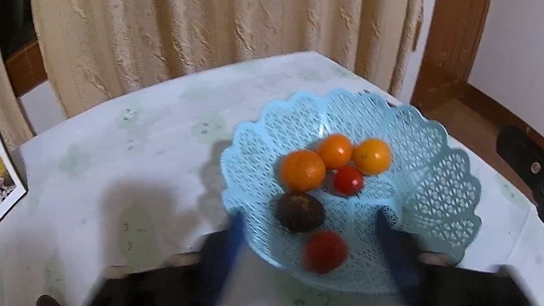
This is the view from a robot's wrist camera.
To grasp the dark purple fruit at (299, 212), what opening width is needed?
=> 0.039 m
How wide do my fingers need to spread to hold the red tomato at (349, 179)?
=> About 0.027 m across.
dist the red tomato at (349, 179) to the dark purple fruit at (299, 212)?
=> approx 0.055 m
